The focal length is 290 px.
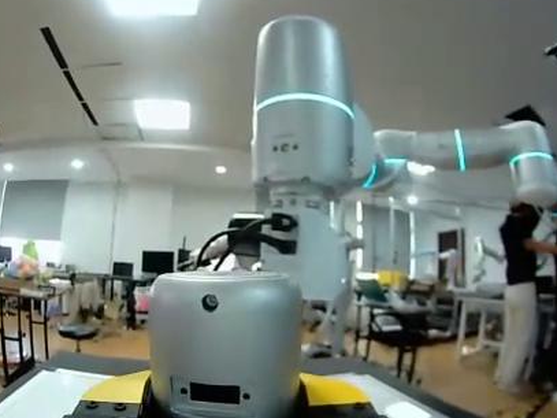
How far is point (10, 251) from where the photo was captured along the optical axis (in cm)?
328.6

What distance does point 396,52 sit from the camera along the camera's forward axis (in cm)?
201.7

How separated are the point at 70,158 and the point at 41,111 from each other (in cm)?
129.7

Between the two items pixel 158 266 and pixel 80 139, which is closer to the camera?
pixel 80 139

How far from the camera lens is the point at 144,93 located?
2555 millimetres

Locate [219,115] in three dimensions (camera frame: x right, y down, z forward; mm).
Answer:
(-633, -1076, 3150)

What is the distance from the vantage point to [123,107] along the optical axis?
2.724 metres

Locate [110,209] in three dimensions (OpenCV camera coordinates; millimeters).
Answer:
(-2729, -73, 4190)

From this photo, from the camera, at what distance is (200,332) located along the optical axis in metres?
0.069

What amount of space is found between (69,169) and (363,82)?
4415 mm

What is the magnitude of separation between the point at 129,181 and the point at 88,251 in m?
1.363

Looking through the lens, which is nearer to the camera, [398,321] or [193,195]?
[398,321]

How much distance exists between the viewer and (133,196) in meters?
4.389

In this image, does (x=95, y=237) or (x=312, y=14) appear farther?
(x=95, y=237)

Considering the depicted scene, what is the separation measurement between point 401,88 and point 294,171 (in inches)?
110.57

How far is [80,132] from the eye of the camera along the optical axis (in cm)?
303.9

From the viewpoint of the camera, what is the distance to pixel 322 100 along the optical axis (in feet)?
0.793
